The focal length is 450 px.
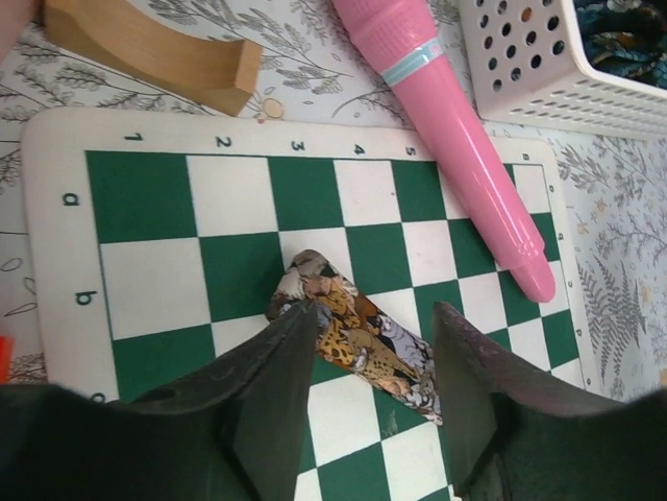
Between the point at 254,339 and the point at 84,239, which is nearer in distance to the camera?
the point at 254,339

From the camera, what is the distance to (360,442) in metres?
0.221

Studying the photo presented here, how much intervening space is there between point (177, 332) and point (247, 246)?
0.155ft

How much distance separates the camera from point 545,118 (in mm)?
313

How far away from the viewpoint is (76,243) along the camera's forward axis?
178 mm

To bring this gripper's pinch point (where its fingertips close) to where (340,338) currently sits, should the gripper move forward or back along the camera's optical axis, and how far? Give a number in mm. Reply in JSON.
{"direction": "forward", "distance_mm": 52}

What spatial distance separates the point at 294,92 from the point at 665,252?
40.4 centimetres

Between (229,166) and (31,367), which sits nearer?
(31,367)

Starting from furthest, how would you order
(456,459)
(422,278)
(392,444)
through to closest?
(422,278) → (392,444) → (456,459)

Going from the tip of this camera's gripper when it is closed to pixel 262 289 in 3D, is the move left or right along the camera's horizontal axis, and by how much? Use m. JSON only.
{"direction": "left", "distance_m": 0.045}

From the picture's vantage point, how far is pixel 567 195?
1.131 ft

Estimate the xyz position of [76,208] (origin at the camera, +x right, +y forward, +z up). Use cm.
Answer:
(-9.7, 18.0, 1.6)

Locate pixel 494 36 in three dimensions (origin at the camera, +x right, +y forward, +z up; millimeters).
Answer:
(104, 279, 138)

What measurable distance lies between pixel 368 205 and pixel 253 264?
7.3 centimetres

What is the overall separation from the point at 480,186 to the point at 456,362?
17.9 centimetres

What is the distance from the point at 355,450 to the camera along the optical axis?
219mm

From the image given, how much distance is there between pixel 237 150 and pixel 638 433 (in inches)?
7.96

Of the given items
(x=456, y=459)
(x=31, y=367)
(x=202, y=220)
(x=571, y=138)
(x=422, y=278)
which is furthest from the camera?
(x=571, y=138)

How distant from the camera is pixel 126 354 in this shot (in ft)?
0.590

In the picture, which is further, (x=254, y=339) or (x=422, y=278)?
(x=422, y=278)

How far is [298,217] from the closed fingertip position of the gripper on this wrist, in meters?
0.089

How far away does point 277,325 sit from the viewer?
0.119 meters

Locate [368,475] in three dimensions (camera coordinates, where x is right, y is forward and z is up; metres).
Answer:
(0.018, 0.220, -0.112)

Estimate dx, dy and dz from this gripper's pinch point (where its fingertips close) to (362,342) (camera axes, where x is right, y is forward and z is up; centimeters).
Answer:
(0.1, 5.8, -2.2)

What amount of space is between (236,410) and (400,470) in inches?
7.52

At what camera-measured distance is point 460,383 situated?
9.5 cm

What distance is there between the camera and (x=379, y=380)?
210 mm
